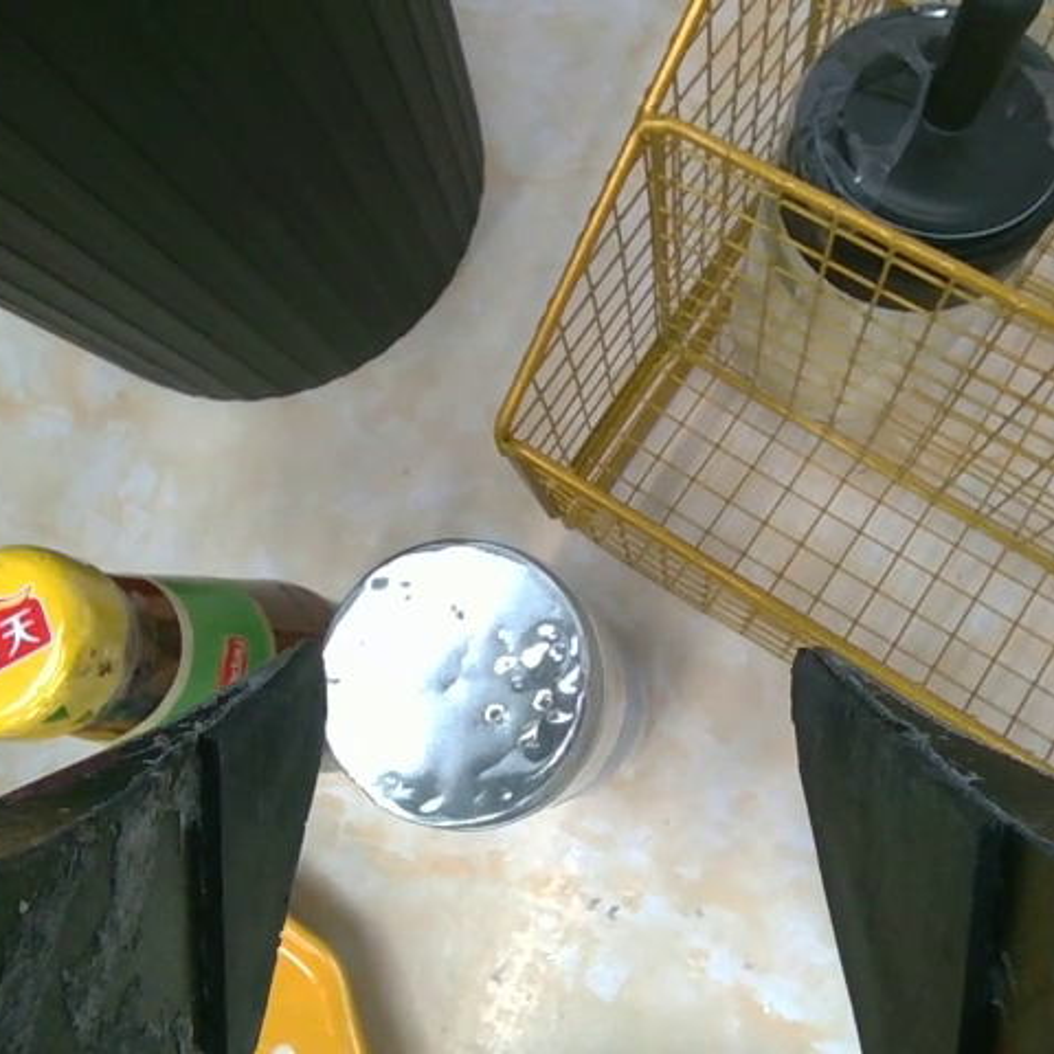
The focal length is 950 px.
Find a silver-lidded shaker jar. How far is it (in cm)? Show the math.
Pixel: (460, 681)
Edge pixels: (407, 550), (515, 821)
Size in the image = sqrt((515 - 407)^2 + (821 - 550)^2) = 292 px
Physical size ≈ 5.8 cm
Distance = focal length * physical size / size in the image = 950 * 5.8 / 292 = 18.9 cm
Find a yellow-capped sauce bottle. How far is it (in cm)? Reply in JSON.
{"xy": [25, 642], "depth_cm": 15.6}
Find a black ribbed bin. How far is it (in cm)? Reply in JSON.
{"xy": [91, 176], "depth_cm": 21.5}
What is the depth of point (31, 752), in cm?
35.3
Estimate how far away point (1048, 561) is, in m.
0.318
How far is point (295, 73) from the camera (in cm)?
22.9
